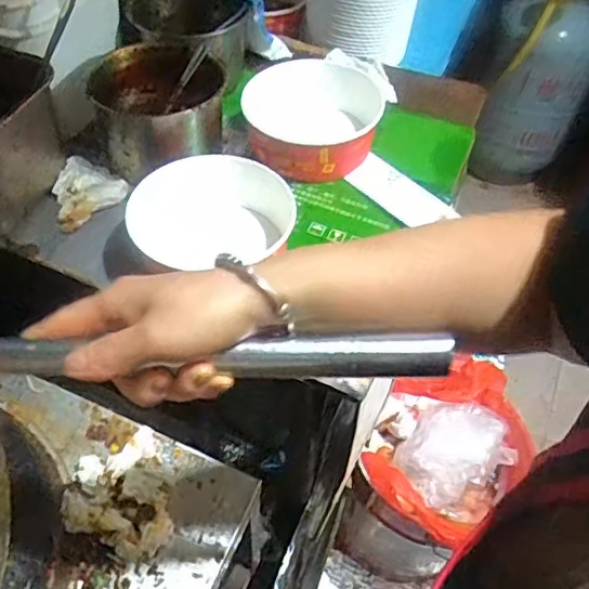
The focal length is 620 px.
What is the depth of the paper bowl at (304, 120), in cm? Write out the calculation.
Endpoints: (240, 107), (385, 107)
Physical size ~ 16.1 cm
Size in the image = 385 - 240 = 145 px
Distance = focal length * physical size / size in the image = 620 * 16.1 / 145 = 68.8 cm
